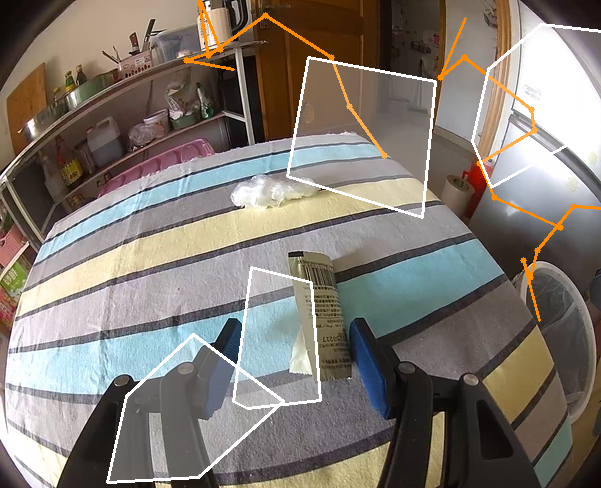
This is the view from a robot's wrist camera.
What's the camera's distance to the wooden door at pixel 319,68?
84 centimeters.
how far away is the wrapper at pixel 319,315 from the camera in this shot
12 centimeters.
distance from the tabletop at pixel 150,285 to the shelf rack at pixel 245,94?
85 centimeters.
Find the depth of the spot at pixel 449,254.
16 centimeters.
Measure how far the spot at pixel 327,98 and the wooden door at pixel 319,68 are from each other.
19 centimeters.
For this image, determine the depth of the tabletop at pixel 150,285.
15 centimeters.
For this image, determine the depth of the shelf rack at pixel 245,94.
69 centimeters.
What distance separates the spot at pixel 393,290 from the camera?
14 centimeters.
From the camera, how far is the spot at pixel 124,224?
21 centimeters.
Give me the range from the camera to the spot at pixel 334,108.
106 centimeters.
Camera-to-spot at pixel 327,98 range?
99 centimeters.
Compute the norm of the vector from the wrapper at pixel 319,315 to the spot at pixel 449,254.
12 centimeters.
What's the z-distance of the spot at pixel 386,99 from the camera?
211 centimeters.
